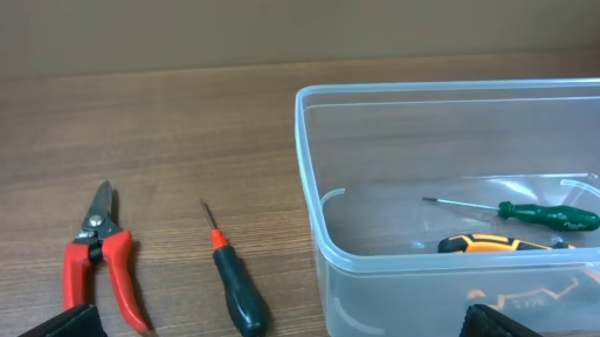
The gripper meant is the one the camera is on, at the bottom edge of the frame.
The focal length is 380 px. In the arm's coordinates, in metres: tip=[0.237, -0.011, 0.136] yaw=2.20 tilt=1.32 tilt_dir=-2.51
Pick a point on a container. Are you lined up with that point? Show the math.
Container: pixel (545, 142)
Spot straight below the gripper: below the picture
Offset right in the picture ≈ 0.243 m
Offset up in the picture ≈ 0.246 m
Picture right, in the arm's axes = (cos(yaw), sin(yaw)) = (cos(2.20), sin(2.20)) = (-0.589, 0.808)
Picture up, in the arm's axes = (-sin(yaw), cos(yaw)) = (-0.808, -0.589)
Move = offset right * picture right + offset up * picture up = 0.243 * (-0.589, 0.808) + 0.246 * (-0.808, -0.589) = (-0.342, 0.051) m
Goal = tip + move = (0.237, -0.011) + (-0.342, 0.051) = (-0.105, 0.040) m
Length of the move = sqrt((-0.342)^2 + 0.051^2) = 0.346 m
Lined up (within 0.02 m)? 0.346 >= 0.02, so no
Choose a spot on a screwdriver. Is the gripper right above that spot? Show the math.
Screwdriver: pixel (246, 305)
Spot straight below the gripper: below the picture
Offset right in the picture ≈ -0.025 m
Offset up in the picture ≈ 0.089 m
Picture right, in the arm's axes = (cos(yaw), sin(yaw)) = (cos(2.20), sin(2.20)) = (-0.589, 0.808)
Picture up, in the arm's axes = (-sin(yaw), cos(yaw)) = (-0.808, -0.589)
Move = offset right * picture right + offset up * picture up = -0.025 * (-0.589, 0.808) + 0.089 * (-0.808, -0.589) = (-0.057, -0.073) m
Goal = tip + move = (0.237, -0.011) + (-0.057, -0.073) = (0.180, -0.084) m
Length of the move = sqrt((-0.057)^2 + (-0.073)^2) = 0.093 m
Lined up (within 0.02 m)? 0.093 >= 0.02, so no
